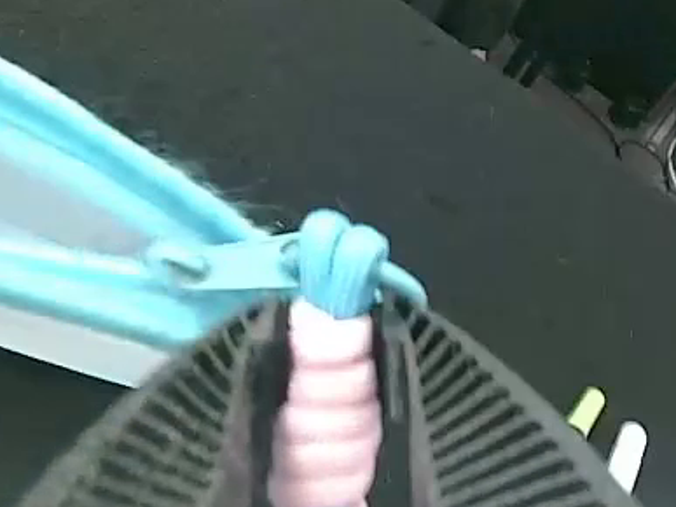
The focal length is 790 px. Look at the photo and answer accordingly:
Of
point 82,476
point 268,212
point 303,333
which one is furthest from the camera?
point 268,212

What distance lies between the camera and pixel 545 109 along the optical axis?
440mm

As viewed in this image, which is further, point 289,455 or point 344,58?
point 344,58

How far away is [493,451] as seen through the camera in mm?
96

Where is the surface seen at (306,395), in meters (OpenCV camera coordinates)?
(-0.005, 0.022, 0.126)

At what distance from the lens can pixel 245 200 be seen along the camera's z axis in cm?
35.2

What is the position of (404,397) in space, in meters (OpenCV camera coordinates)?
(0.010, 0.021, 0.117)

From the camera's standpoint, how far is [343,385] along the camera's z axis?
126 mm

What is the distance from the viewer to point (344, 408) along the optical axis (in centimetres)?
12.6

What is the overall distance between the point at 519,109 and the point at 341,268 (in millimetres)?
332

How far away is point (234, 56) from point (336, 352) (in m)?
0.293

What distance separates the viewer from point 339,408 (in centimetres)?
12.6

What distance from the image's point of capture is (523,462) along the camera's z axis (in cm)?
9.3

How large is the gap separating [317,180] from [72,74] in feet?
0.387

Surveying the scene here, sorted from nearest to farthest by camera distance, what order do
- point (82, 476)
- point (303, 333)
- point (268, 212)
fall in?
point (82, 476)
point (303, 333)
point (268, 212)

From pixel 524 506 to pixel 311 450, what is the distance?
44mm

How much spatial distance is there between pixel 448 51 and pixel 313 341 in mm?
344

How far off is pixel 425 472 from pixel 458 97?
351 mm

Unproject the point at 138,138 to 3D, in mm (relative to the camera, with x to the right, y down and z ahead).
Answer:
(-87, -50, 351)

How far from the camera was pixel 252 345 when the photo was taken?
0.118 metres

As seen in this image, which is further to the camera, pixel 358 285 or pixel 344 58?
pixel 344 58

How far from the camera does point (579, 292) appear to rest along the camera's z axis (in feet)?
1.251

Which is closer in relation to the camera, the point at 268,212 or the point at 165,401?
the point at 165,401
